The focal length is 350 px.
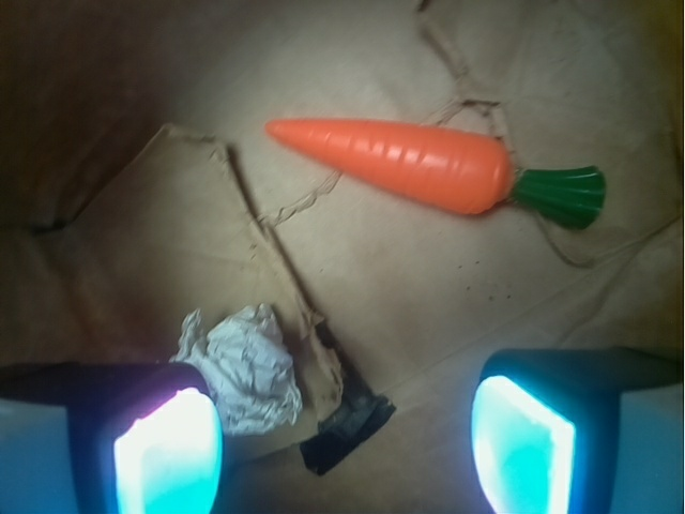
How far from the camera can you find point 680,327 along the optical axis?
10.9 centimetres

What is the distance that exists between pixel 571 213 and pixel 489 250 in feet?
0.09

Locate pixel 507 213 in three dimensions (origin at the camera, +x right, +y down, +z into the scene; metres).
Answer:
(0.065, -0.017, 0.124)

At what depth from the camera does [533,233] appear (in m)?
0.12

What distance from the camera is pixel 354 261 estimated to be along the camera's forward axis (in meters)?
0.14

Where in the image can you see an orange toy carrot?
(401,164)

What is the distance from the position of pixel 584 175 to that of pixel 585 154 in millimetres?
11

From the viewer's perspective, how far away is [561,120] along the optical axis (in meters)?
0.12

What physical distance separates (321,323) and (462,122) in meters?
0.09

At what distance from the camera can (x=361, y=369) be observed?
0.14 metres

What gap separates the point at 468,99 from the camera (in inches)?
4.91

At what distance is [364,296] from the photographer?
0.460 feet

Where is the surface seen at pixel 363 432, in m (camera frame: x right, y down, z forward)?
(0.015, 0.070, 0.143)

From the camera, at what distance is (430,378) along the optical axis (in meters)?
0.14

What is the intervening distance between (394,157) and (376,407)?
9.6cm
